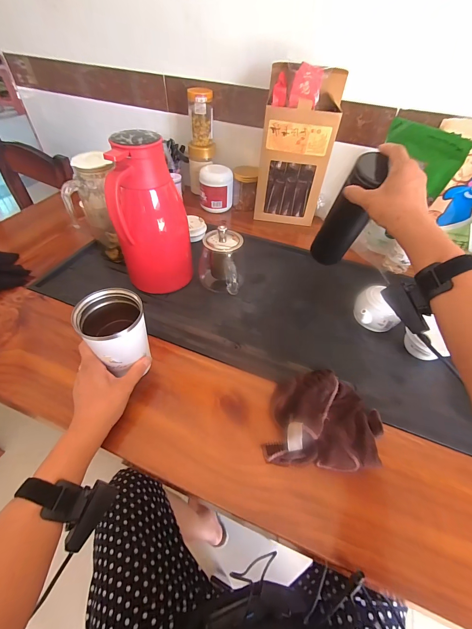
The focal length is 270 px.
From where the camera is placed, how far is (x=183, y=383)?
1.415 ft

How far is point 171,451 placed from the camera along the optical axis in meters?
0.372

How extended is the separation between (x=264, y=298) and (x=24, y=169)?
0.993 meters

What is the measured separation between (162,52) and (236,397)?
812 millimetres

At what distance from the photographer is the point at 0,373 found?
41.0 cm

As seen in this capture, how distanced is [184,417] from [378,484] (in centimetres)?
27.1

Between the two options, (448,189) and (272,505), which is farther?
(448,189)

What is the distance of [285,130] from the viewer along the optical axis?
584 millimetres

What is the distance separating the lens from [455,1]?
2.820 ft

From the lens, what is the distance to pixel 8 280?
55.6 cm

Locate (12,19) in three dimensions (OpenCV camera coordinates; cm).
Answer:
(-60.1, -79.6, 73.8)

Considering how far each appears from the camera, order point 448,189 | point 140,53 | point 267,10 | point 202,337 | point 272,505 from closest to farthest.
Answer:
point 272,505
point 202,337
point 448,189
point 140,53
point 267,10

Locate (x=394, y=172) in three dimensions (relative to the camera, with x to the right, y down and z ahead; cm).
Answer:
(20.3, -18.3, 35.1)

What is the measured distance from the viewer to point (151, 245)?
49.4cm

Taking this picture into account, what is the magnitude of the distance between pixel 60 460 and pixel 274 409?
0.265 metres

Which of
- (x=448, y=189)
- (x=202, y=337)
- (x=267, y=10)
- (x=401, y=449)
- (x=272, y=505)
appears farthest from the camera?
(x=267, y=10)

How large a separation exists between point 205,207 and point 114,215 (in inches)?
15.12

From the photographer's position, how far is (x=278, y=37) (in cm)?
90.3

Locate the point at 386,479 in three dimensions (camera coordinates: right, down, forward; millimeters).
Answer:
(196, 216, 357)

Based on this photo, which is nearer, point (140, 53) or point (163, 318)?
point (163, 318)

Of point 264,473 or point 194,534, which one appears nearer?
point 264,473

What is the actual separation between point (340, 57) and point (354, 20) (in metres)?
0.101

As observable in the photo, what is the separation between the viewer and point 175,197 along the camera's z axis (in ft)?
1.571
